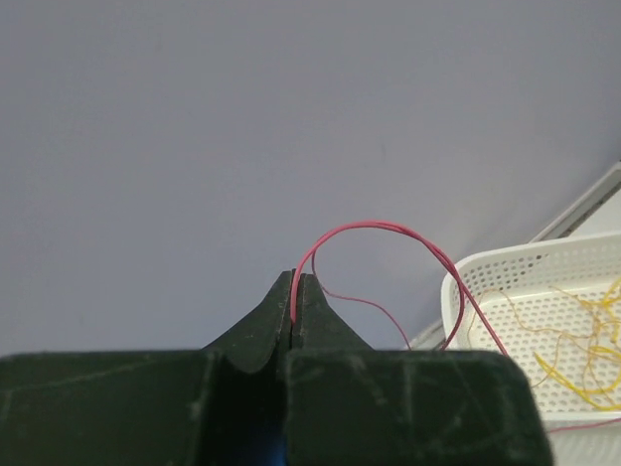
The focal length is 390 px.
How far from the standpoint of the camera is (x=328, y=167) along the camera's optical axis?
0.375 metres

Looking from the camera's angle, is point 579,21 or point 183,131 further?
point 579,21

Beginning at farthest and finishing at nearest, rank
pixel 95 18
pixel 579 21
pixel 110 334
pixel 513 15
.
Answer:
pixel 579 21 > pixel 513 15 > pixel 110 334 > pixel 95 18

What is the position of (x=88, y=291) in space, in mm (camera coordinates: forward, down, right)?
(303, 46, -173)

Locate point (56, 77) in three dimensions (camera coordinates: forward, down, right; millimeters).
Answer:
(237, -94, -155)

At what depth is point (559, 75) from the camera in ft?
1.669

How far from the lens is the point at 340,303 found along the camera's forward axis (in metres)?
0.475

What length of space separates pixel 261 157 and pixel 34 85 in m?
0.161

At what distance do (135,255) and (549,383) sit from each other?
1.649ft

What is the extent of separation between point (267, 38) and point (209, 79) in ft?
0.181

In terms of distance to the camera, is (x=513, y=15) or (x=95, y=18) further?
(x=513, y=15)

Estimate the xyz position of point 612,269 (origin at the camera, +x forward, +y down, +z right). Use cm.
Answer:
(53.8, 5.2, 42.7)

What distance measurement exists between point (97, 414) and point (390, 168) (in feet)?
1.349

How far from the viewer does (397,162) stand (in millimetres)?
421

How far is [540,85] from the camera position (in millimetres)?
495

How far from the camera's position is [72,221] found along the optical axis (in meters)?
0.276

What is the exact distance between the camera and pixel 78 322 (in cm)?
31.0

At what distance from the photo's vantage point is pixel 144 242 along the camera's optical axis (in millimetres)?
311

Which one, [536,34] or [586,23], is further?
[586,23]

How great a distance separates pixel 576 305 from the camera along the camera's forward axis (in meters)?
0.539

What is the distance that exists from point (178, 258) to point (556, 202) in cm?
63.8

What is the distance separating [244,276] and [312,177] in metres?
0.116

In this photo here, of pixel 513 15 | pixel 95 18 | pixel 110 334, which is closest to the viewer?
pixel 95 18
